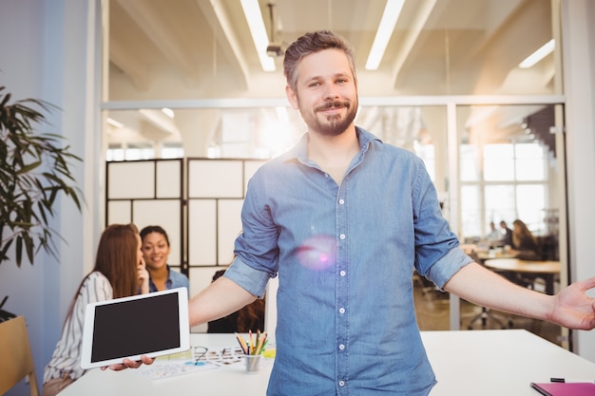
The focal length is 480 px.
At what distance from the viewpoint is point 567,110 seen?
4020 millimetres

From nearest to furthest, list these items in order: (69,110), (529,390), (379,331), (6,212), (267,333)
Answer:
1. (379,331)
2. (529,390)
3. (267,333)
4. (6,212)
5. (69,110)

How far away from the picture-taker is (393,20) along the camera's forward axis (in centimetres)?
415

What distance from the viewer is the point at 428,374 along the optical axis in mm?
1256

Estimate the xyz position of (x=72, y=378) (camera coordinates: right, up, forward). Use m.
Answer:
(-1.15, -0.92, 2.43)

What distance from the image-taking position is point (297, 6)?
4.19 metres

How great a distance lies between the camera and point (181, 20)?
13.8 feet

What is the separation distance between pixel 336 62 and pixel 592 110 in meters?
3.55

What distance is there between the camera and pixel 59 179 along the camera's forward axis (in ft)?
9.66

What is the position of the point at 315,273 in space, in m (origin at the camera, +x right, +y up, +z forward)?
(0.05, -0.20, 1.24)

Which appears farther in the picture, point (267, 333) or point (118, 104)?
point (118, 104)

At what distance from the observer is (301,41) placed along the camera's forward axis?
1327 millimetres

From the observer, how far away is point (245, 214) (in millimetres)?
1411

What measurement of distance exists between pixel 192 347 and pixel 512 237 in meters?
2.95

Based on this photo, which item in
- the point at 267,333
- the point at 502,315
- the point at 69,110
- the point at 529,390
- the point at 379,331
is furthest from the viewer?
the point at 502,315

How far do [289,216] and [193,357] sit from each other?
45.8 inches

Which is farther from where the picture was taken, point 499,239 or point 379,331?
point 499,239

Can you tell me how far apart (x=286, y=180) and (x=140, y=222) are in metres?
3.15

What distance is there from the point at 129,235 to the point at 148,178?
136cm

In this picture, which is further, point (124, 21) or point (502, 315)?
point (502, 315)

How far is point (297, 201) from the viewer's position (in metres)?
1.30

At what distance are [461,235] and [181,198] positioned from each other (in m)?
2.43

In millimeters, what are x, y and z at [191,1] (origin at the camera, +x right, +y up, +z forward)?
(-937, 1739, 4207)
